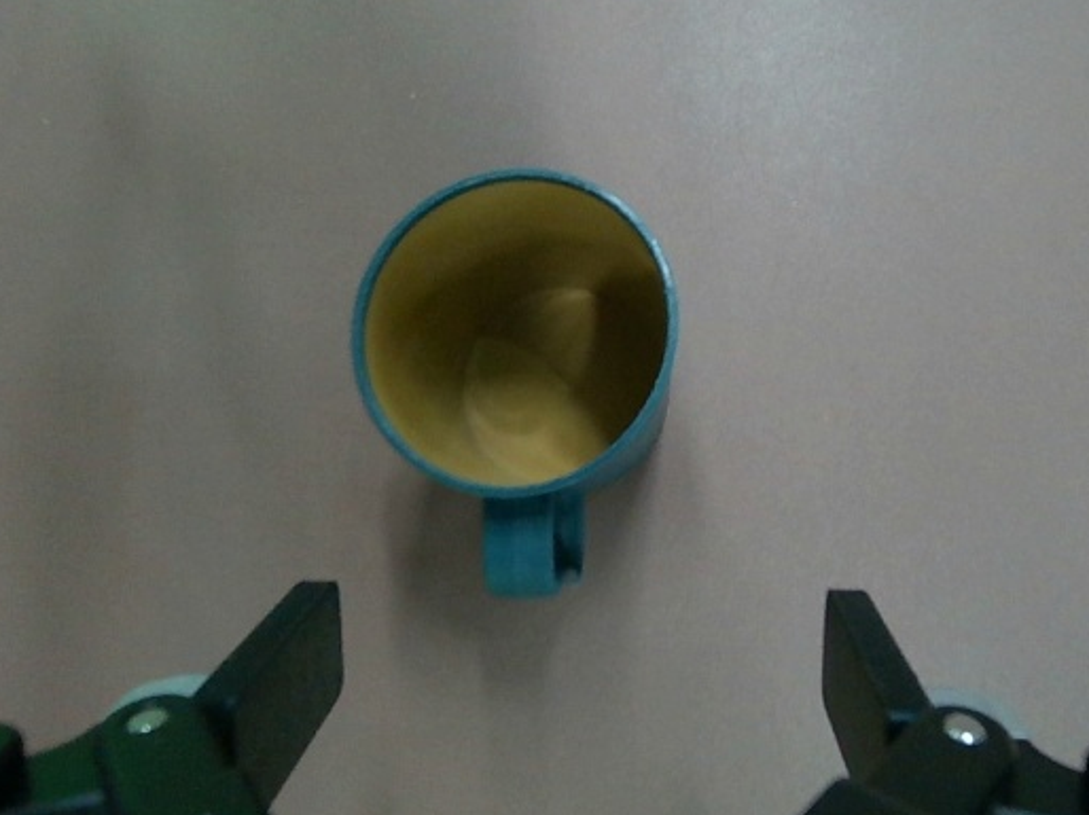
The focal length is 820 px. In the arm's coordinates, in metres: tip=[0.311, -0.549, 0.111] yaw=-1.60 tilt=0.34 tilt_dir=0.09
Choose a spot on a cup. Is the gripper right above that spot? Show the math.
Cup: at (513, 320)
Where the gripper would land: (621, 592)
Gap right in the image: about -0.038 m
Gap up in the image: about 0.096 m
Image right, in the arm's axes = (cos(yaw), sin(yaw)) = (cos(-1.60), sin(-1.60)) = (-0.029, -1.000)
Image up, in the arm's axes = (-sin(yaw), cos(yaw)) = (1.000, -0.029)
Move = gap right * image right + gap up * image up = -0.038 * (-0.029, -1.000) + 0.096 * (1.000, -0.029) = (0.097, 0.035) m
Goal = tip + move = (0.311, -0.549) + (0.097, 0.035) = (0.408, -0.514) m
Distance to move = sqrt(0.097^2 + 0.035^2) = 0.103 m
Lined up (within 0.02 m)? 0.103 >= 0.02, so no
